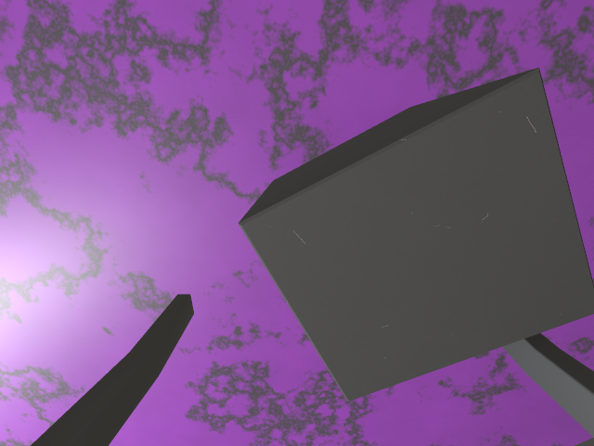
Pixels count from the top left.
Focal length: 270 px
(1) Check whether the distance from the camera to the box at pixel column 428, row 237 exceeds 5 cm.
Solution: Yes.
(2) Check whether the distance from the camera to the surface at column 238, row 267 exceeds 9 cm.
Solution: Yes.
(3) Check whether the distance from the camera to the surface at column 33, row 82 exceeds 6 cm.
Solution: Yes.
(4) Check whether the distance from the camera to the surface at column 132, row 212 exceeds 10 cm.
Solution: Yes.
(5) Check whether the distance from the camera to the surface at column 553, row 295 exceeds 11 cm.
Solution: No.
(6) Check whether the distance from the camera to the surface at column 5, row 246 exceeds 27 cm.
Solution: No.
